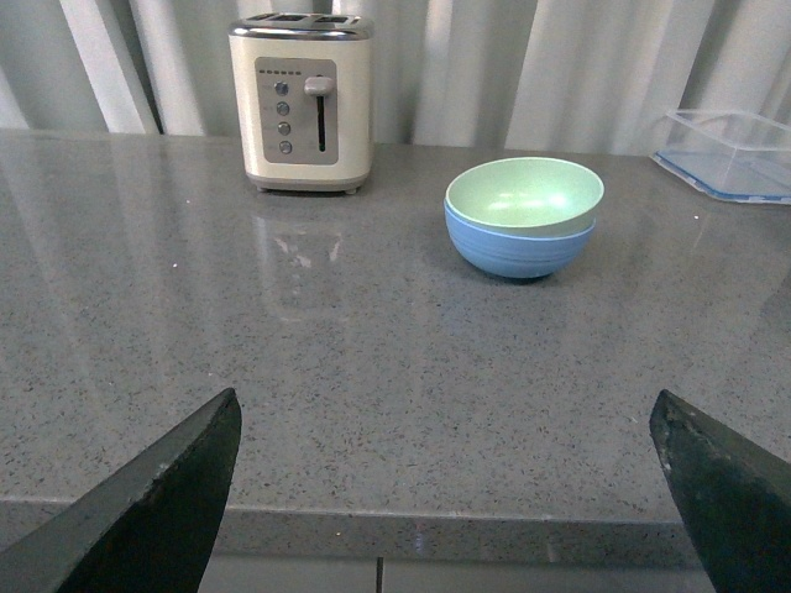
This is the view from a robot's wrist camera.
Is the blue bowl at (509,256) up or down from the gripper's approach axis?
down

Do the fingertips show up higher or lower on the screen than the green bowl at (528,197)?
lower

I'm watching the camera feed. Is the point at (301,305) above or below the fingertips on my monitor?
above

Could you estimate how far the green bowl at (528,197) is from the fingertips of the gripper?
42.3 centimeters

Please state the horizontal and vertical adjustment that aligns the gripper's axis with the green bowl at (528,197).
12.3 centimeters to the right, 8.3 centimeters down

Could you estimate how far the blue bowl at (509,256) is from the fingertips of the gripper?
32.2 centimeters

